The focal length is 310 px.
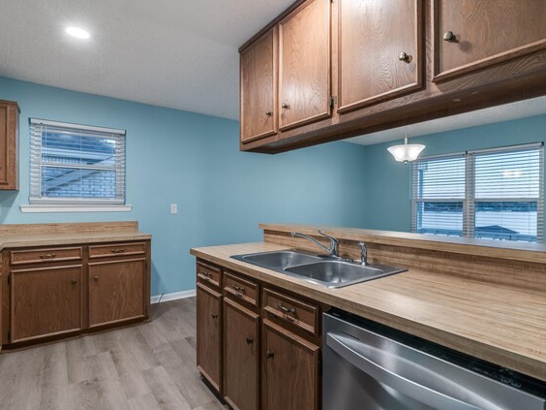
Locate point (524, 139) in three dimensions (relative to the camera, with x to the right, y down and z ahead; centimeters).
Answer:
(329, -86, 409)

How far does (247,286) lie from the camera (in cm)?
160

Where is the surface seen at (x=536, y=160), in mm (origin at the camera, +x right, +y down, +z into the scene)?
(3413, -577, 4045)

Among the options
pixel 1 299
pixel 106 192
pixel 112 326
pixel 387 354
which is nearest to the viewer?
pixel 387 354

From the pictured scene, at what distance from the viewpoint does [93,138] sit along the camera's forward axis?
3.38 m

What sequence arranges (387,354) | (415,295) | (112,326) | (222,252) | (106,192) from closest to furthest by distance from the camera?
(387,354), (415,295), (222,252), (112,326), (106,192)

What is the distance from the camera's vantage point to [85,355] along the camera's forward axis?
2444mm

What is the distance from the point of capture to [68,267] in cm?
267

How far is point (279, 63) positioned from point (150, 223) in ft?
8.33

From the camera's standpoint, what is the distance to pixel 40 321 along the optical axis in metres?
2.57

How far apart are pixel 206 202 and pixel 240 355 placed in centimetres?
268

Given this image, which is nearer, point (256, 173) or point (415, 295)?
point (415, 295)

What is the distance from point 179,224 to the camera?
3887 mm

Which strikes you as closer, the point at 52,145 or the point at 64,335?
the point at 64,335

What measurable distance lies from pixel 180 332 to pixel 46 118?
2.54 meters

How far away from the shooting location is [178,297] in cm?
388

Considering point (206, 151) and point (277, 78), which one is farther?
point (206, 151)

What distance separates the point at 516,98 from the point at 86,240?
315 centimetres

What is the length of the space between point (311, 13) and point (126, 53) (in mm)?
1555

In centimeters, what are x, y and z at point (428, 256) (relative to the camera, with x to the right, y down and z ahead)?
(75, 25, 150)

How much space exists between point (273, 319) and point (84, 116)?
312 centimetres

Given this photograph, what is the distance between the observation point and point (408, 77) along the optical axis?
1.29 meters

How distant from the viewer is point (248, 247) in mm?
2284
